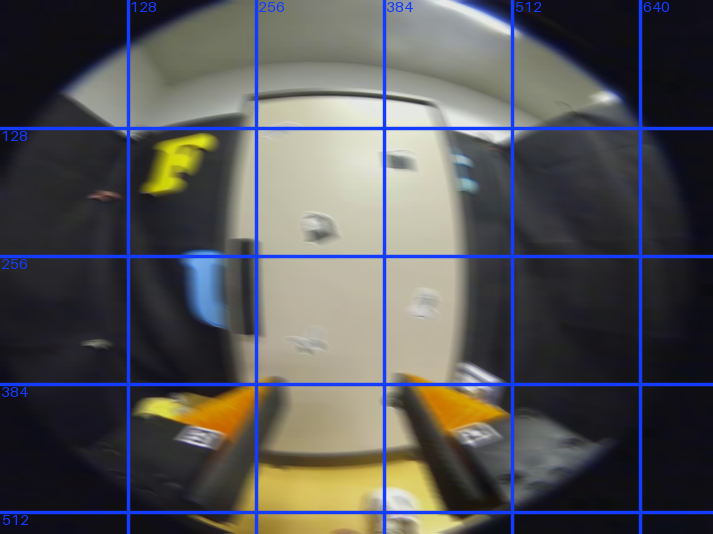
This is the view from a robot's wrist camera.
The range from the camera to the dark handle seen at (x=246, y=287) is 29.8 centimetres.
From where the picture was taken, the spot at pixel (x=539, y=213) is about 79.1 centimetres away.
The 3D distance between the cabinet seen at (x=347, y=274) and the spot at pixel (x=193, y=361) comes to 78.3 centimetres.
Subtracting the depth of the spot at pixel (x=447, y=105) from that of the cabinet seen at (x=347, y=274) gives -65.6 centimetres.
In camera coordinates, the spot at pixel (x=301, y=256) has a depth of 31.9 centimetres.
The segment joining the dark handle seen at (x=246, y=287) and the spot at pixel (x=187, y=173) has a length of 78.8 centimetres.
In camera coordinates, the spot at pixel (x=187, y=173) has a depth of 70.8 centimetres.
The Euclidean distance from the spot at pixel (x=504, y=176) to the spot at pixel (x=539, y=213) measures 27.5 centimetres.
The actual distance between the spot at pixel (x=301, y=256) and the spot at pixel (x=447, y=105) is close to 133.9 centimetres.
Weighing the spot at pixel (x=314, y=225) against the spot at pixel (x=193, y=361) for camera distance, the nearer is the spot at pixel (x=314, y=225).
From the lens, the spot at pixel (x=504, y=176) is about 92.0 centimetres away.
